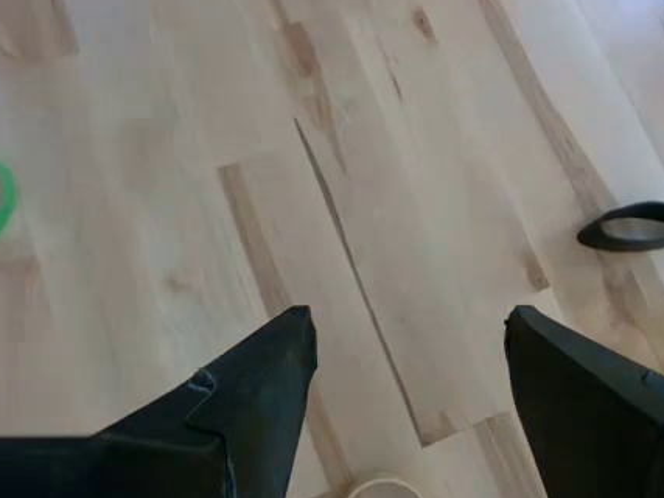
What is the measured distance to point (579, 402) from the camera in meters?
0.074

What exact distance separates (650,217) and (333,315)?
16.1cm

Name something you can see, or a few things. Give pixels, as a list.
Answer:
- black band [641, 226]

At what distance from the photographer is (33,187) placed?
244 mm

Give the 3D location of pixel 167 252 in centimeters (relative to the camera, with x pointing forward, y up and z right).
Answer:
(23.9, -0.2, -7.5)

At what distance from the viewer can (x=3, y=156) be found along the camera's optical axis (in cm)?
24.6

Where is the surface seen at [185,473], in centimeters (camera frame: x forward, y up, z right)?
(4.7, -2.0, -1.3)

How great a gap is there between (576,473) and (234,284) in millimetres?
182

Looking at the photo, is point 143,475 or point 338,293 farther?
point 338,293

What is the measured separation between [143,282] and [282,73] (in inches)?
4.83

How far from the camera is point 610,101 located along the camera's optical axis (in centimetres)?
26.3

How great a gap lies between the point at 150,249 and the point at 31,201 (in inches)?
2.33

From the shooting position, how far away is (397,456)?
222 millimetres

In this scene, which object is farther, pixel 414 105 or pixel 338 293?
pixel 414 105

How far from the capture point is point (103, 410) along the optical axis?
224 millimetres

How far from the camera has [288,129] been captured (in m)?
0.254

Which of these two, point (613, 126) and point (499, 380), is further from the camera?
point (613, 126)

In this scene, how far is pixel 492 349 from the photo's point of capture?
0.764 ft
